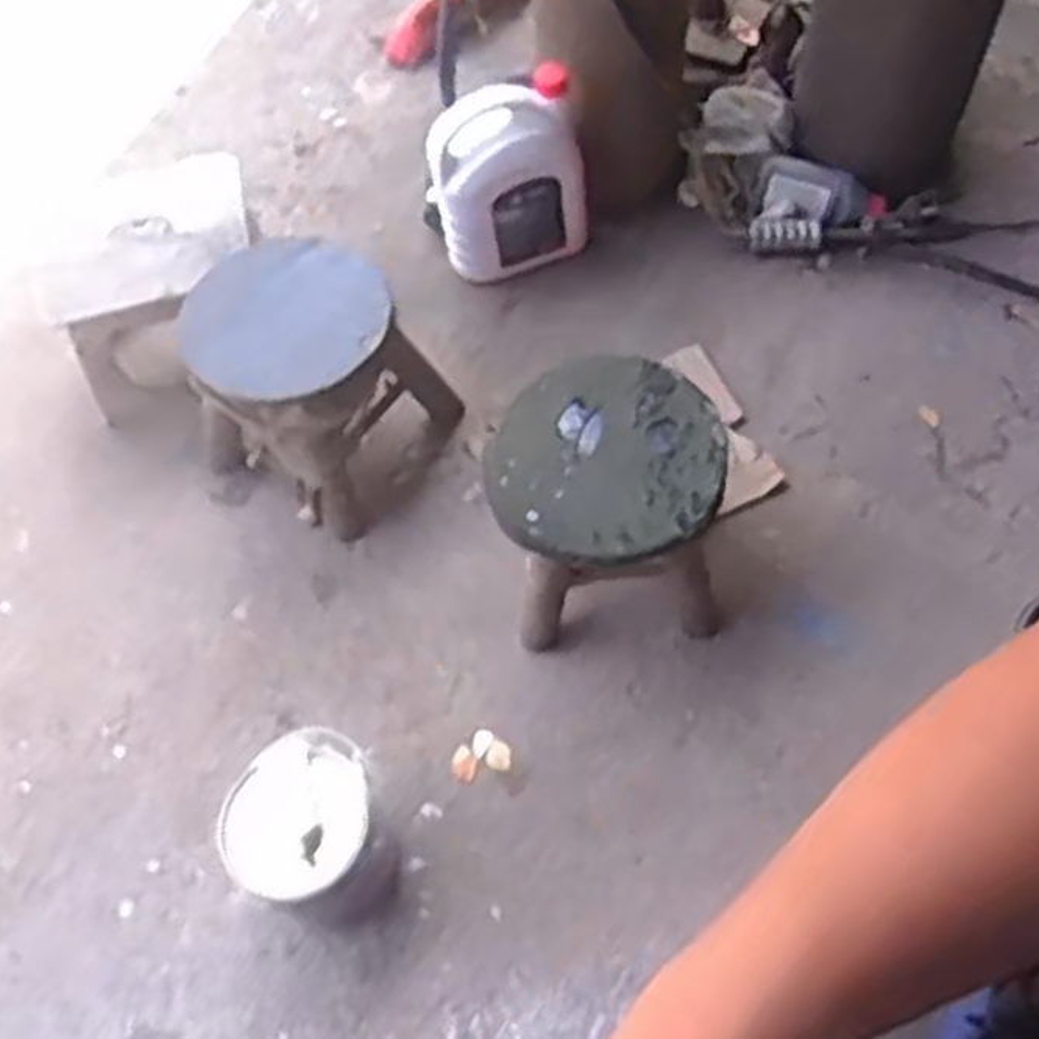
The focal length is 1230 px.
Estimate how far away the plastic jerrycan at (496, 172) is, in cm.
174.7
